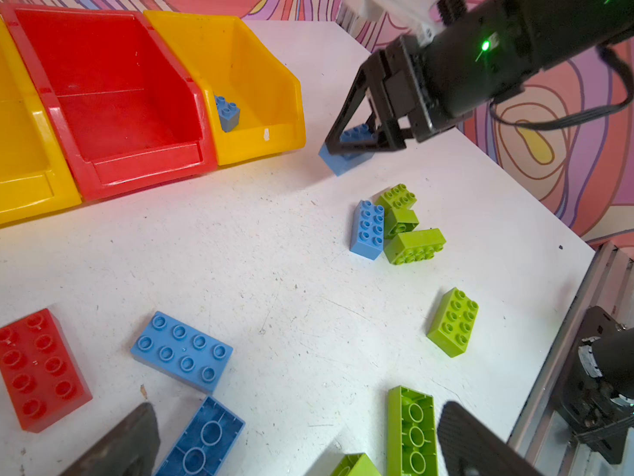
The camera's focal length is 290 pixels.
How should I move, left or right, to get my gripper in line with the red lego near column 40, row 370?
left
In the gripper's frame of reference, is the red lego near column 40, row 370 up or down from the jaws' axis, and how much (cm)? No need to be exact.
down: 5 cm
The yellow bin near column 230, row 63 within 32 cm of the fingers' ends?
no
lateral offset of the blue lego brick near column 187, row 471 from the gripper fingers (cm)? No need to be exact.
left: 7 cm
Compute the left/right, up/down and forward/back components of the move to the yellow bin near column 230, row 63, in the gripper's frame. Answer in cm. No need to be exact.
left: 9 cm, then up: 13 cm, then forward: 42 cm
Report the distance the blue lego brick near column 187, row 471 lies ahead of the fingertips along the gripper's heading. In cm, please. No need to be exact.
4 cm
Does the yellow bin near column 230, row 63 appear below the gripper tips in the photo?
no
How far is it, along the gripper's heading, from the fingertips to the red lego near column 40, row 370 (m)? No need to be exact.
0.07 m
